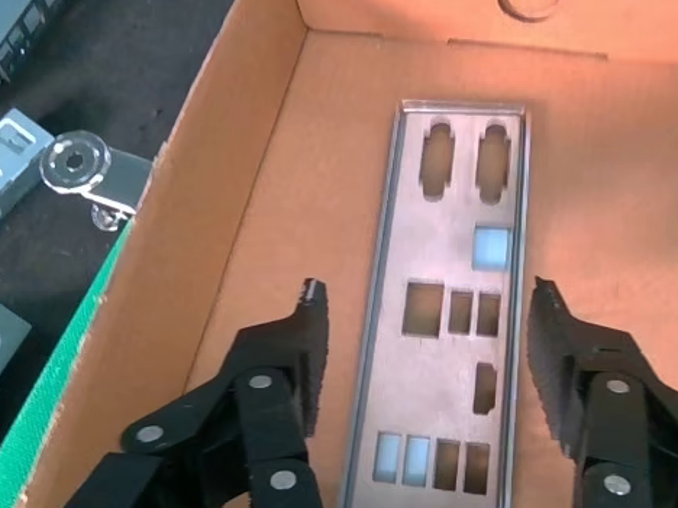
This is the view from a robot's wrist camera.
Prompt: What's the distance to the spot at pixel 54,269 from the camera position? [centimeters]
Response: 34

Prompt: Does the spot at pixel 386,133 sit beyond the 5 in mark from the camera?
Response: Yes

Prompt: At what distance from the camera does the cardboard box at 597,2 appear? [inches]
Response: 9

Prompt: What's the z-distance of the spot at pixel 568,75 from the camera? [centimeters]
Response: 25

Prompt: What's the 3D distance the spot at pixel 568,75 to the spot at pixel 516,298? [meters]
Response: 0.10

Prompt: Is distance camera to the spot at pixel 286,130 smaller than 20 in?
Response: Yes

